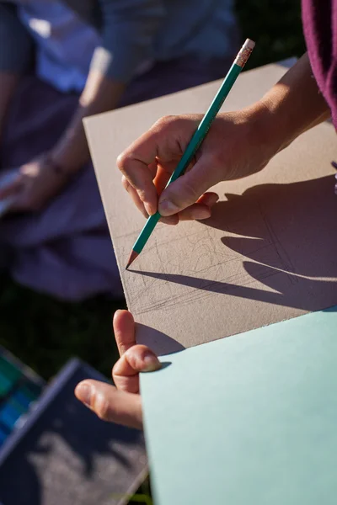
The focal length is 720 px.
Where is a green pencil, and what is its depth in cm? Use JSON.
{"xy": [197, 140], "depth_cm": 49.1}
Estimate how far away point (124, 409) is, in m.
0.474
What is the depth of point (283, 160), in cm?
54.9
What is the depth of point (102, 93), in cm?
73.6
